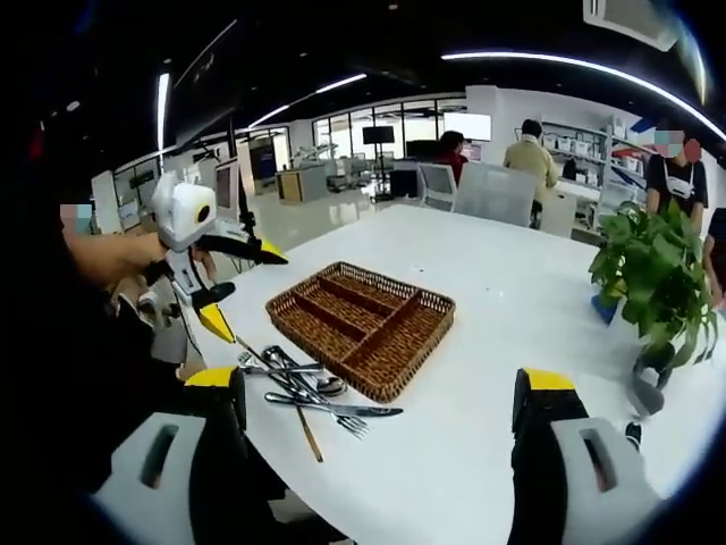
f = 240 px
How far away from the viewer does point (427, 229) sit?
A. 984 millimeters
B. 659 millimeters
A
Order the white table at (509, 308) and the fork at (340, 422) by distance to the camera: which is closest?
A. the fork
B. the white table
A
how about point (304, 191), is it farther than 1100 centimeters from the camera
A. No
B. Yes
A
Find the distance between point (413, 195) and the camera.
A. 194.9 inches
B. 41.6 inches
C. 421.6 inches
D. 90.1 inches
A
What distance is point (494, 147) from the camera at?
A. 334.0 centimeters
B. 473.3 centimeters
B
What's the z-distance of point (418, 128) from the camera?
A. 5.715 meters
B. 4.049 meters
A
